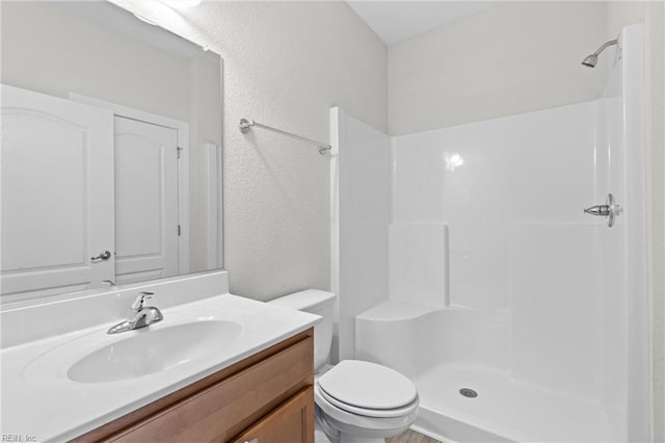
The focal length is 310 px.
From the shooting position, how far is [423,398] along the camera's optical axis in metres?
1.78

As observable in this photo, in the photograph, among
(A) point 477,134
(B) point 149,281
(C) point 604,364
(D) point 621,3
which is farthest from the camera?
(A) point 477,134

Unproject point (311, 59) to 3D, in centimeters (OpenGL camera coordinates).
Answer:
(-12, 90, -175)

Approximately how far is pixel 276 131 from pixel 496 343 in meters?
1.91

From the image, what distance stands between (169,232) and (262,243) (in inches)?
16.3

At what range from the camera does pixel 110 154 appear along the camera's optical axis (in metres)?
0.94

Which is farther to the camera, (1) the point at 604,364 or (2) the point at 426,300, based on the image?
(2) the point at 426,300

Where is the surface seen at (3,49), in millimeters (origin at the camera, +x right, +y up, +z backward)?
(-791, 413, -757)

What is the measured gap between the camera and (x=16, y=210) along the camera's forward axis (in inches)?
30.3

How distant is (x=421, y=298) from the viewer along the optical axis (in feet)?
7.59

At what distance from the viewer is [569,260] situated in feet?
6.05

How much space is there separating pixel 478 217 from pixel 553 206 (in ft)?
1.39

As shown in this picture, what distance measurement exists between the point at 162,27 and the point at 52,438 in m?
1.16

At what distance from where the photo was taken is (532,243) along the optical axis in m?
1.95

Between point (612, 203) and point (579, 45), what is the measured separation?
1104mm

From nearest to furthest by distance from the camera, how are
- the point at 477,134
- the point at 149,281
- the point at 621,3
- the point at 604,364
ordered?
the point at 149,281 → the point at 621,3 → the point at 604,364 → the point at 477,134

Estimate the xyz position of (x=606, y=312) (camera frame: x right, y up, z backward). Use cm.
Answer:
(146, -49, -168)

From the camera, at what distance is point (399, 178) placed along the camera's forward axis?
2479mm

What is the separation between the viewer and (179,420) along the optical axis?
591 millimetres

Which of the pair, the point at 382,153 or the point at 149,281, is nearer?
the point at 149,281

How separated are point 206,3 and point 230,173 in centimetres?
64

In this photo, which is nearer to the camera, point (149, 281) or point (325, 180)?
point (149, 281)

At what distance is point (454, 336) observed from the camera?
221 centimetres
